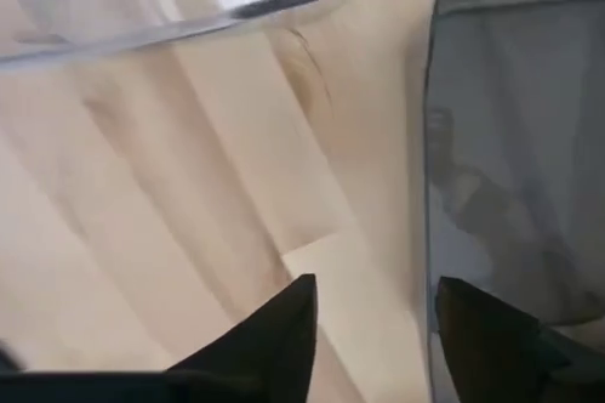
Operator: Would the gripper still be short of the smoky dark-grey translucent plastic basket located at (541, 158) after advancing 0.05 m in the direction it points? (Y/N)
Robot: Y
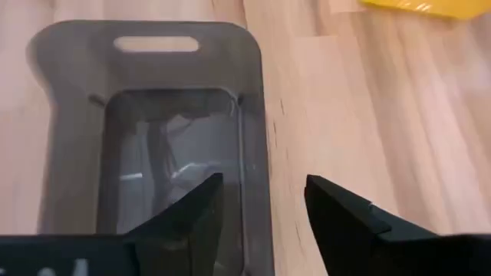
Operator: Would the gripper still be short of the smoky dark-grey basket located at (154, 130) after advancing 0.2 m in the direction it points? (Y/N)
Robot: N
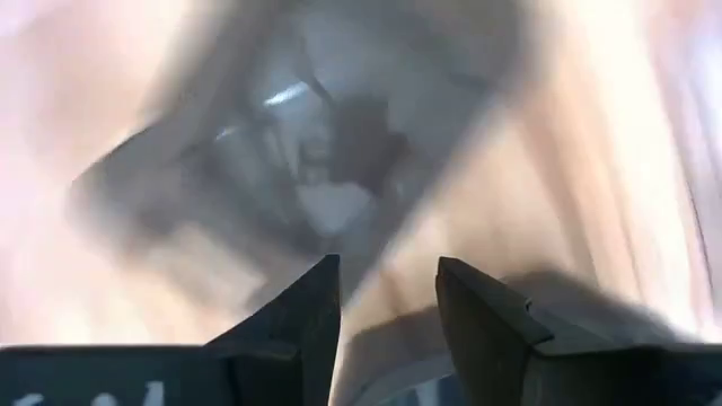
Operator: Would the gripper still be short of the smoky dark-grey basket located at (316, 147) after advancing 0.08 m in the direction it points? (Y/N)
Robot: Y
